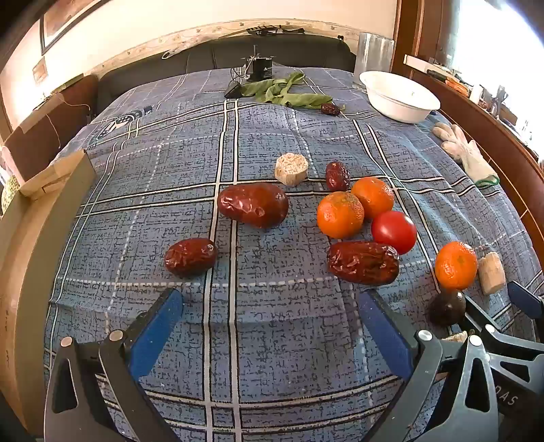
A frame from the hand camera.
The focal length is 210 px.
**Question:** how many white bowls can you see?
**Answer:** there's one white bowl, near the back on the right.

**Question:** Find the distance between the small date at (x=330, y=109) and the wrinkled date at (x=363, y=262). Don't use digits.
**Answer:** twenty-three centimetres

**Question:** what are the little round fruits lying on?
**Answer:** they're on a dark blue cloth with a pale checked pattern.

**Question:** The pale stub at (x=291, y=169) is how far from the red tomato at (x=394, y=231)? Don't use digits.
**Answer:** nine centimetres

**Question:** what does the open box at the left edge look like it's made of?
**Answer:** brown cardboard

